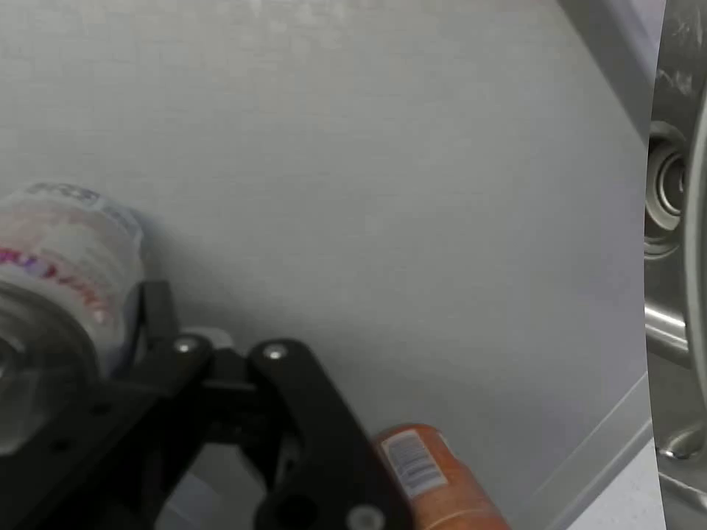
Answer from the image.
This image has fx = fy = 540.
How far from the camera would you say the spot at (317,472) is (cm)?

Around 9.0 cm.

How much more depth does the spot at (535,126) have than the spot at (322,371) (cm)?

Just about 9.5 cm.

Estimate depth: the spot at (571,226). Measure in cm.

Close to 22.3 cm.

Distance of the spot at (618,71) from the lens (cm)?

Maybe 20.8 cm.

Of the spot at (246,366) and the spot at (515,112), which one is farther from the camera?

The spot at (515,112) is further.

